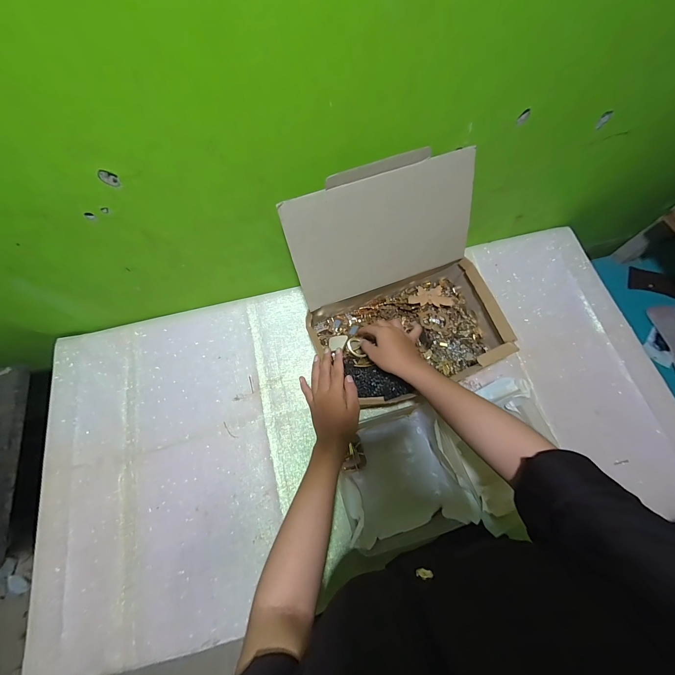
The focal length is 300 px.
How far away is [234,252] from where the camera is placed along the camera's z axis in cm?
54.3

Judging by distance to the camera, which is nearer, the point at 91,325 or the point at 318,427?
the point at 318,427

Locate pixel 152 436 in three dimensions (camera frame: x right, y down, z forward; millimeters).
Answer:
(-365, 195, 592)

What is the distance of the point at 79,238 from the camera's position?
0.446 metres

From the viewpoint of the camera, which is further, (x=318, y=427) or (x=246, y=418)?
(x=246, y=418)

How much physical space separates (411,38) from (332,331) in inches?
17.42

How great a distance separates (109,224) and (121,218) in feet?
0.065

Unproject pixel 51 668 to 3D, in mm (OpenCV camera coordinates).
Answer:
(-437, 505, 457)

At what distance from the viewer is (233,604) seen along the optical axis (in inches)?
19.03

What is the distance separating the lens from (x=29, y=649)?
46.9cm

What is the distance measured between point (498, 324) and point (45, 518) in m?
0.877

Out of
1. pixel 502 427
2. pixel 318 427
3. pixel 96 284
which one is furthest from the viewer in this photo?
pixel 96 284

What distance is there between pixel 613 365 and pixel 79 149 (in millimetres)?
908

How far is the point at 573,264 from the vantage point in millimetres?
655

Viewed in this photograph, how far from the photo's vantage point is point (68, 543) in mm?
519

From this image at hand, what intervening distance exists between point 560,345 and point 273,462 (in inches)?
24.56

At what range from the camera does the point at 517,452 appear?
364mm

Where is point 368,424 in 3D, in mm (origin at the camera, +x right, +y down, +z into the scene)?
(58, 163, 563)

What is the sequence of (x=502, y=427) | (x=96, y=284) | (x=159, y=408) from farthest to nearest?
(x=159, y=408) > (x=96, y=284) > (x=502, y=427)

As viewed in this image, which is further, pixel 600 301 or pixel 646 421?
pixel 600 301

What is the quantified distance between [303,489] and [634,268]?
1.013 metres

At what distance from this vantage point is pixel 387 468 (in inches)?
21.25

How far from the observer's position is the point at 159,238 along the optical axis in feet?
1.566
